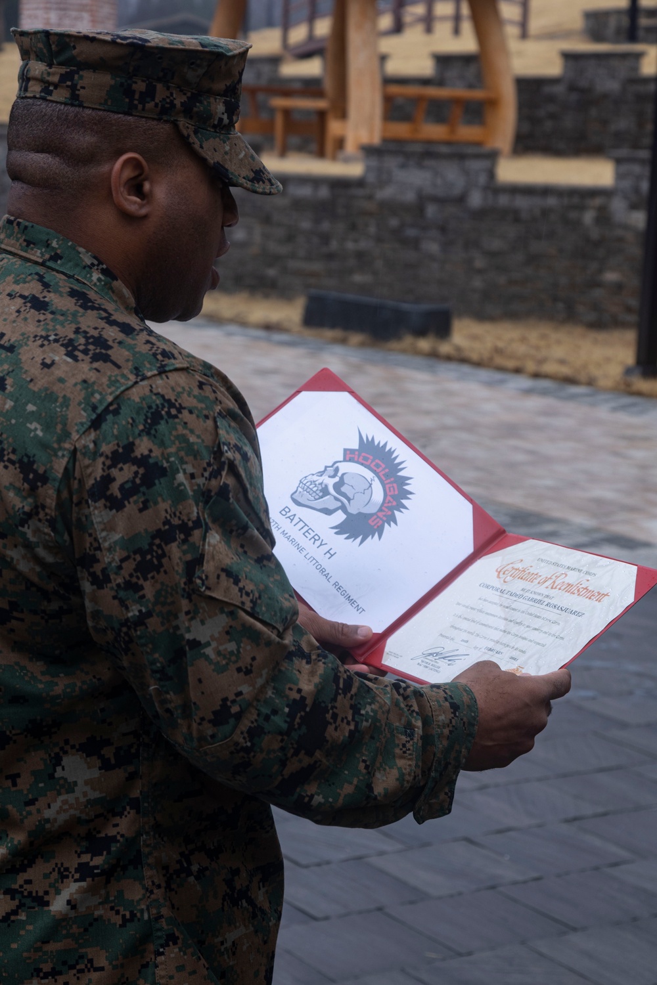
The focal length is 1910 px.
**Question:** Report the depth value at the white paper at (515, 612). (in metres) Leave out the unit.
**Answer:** 1.84

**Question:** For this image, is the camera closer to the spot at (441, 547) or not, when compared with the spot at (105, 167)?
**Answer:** nope

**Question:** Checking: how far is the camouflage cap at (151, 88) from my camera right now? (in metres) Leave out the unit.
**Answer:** 1.59

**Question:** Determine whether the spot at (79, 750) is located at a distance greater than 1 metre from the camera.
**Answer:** yep

